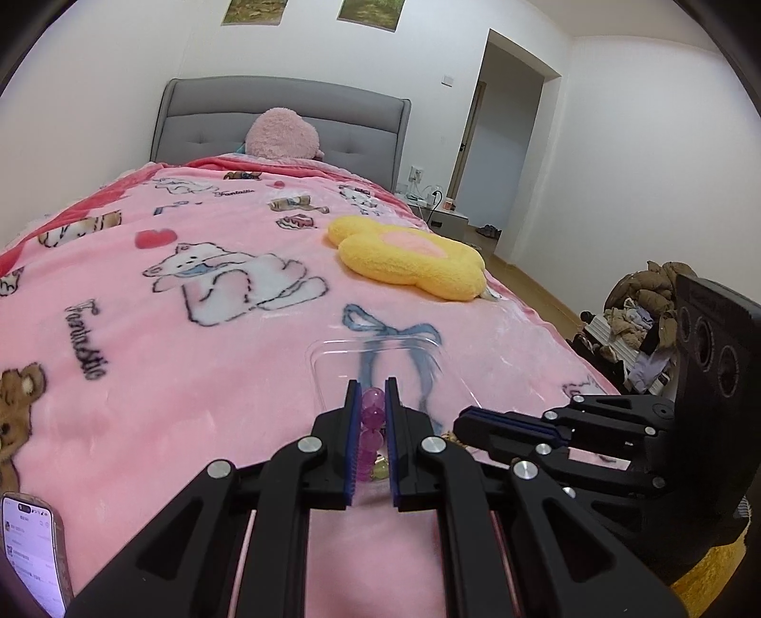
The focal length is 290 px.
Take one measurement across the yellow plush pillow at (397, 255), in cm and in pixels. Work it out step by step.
Actual size: about 29.9 cm
Edges: (328, 236), (485, 279)
Size in pixels = sqrt((485 - 328)^2 + (279 - 236)^2) = 163 px
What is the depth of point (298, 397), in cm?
22.2
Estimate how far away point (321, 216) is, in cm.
71.7
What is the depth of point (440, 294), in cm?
45.2
